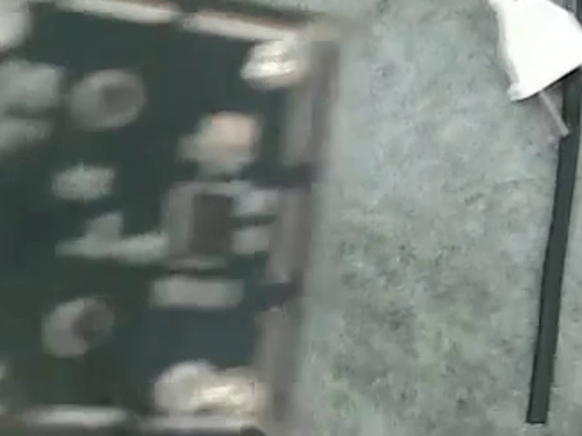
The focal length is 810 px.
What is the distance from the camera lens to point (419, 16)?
0.237 m

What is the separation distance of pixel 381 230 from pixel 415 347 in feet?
0.108

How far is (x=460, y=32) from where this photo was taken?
238mm

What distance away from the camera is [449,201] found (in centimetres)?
23.0

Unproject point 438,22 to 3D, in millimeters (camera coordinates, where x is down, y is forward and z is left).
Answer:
(-54, 238, -40)

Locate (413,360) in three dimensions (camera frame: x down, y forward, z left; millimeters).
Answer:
(38, 220, -33)

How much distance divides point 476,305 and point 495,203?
2.9 cm

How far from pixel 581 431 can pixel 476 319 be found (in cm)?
4.1

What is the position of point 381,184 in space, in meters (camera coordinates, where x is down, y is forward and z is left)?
(-0.009, 0.227, -0.024)

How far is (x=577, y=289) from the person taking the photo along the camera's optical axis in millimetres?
233

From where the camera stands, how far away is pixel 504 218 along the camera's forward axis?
23.2 cm

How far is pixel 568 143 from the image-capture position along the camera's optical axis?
23.7cm

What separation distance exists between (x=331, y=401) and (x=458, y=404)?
1.34 inches

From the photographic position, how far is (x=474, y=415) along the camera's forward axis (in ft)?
0.725

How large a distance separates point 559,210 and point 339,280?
0.064 meters

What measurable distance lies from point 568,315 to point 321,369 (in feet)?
0.230

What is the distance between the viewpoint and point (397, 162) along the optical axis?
0.229 m

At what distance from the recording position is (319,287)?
0.719 ft
